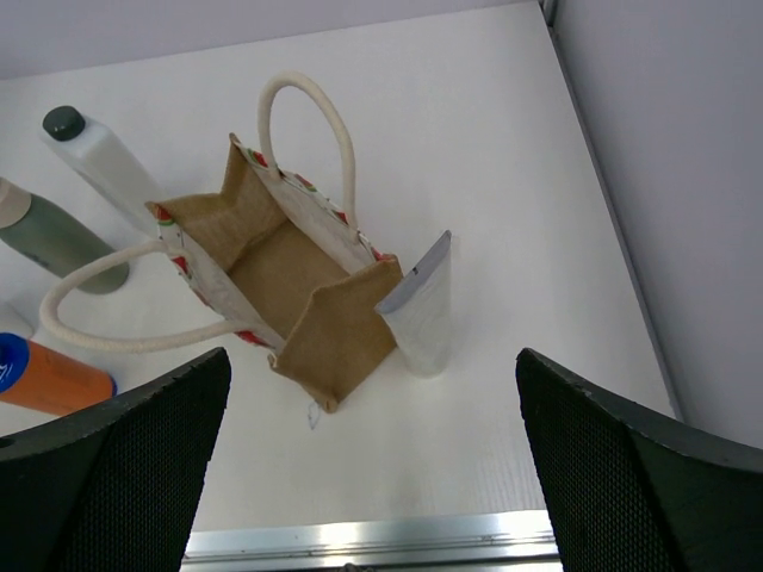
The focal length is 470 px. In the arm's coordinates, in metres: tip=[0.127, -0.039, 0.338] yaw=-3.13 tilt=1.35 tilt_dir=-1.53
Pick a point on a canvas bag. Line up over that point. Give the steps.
Canvas bag: pixel (279, 259)
Where the gripper would land: (415, 470)
Error right in the image ~ -0.152 m
Error up in the image ~ 0.235 m
Image right, in the arm's axes = (cos(yaw), sin(yaw)) = (cos(-3.13), sin(-3.13)) = (-1.000, -0.012)
Image up, in the arm's axes = (-sin(yaw), cos(yaw)) = (0.012, -1.000)
Move = error right * image right + error up * image up = -0.152 * (-1.000, -0.012) + 0.235 * (0.012, -1.000) = (0.155, -0.233) m
Target = tip + move = (0.127, -0.039) + (0.155, -0.233) = (0.282, -0.272) m
Length of the move = sqrt(0.155**2 + (-0.233)**2) = 0.280 m
Already lined up (within 0.02 m)? 0.280 >= 0.02, so no
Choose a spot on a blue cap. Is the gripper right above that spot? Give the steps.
Blue cap: pixel (14, 348)
Where the gripper would land: (415, 470)
Error right in the image ~ -0.333 m
Error up in the image ~ 0.086 m
Image right, in the arm's axes = (cos(yaw), sin(yaw)) = (cos(-3.13), sin(-3.13)) = (-1.000, -0.012)
Image up, in the arm's axes = (-sin(yaw), cos(yaw)) = (0.012, -1.000)
Move = error right * image right + error up * image up = -0.333 * (-1.000, -0.012) + 0.086 * (0.012, -1.000) = (0.334, -0.082) m
Target = tip + move = (0.127, -0.039) + (0.334, -0.082) = (0.461, -0.121) m
Length of the move = sqrt(0.334**2 + (-0.082)**2) = 0.344 m
Lined up (within 0.02 m)? 0.344 >= 0.02, so no
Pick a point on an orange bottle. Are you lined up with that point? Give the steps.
Orange bottle: pixel (41, 380)
Where the gripper would land: (415, 470)
Error right in the image ~ -0.328 m
Error up in the image ~ 0.067 m
Image right, in the arm's axes = (cos(yaw), sin(yaw)) = (cos(-3.13), sin(-3.13)) = (-1.000, -0.012)
Image up, in the arm's axes = (-sin(yaw), cos(yaw)) = (0.012, -1.000)
Move = error right * image right + error up * image up = -0.328 * (-1.000, -0.012) + 0.067 * (0.012, -1.000) = (0.329, -0.063) m
Target = tip + move = (0.127, -0.039) + (0.329, -0.063) = (0.456, -0.102) m
Length of the move = sqrt(0.329**2 + (-0.063)**2) = 0.335 m
Lined up (within 0.02 m)? 0.335 >= 0.02, so no
